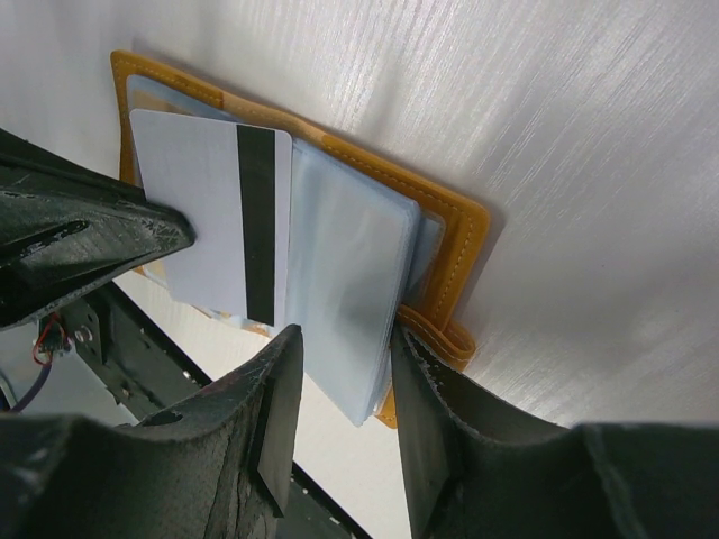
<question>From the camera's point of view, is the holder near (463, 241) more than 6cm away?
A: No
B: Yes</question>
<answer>B: Yes</answer>
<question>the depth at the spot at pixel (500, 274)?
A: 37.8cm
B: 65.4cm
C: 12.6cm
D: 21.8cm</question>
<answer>C: 12.6cm</answer>
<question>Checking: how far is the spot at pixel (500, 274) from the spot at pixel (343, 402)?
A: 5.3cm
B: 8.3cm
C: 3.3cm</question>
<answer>B: 8.3cm</answer>
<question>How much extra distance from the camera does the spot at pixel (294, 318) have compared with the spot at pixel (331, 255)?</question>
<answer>2.8cm</answer>
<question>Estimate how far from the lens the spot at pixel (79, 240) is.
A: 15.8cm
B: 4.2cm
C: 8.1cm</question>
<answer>A: 15.8cm</answer>
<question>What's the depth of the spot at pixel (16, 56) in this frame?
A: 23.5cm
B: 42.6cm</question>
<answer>A: 23.5cm</answer>
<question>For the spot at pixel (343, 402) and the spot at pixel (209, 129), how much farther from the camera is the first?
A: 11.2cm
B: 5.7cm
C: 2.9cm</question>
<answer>C: 2.9cm</answer>
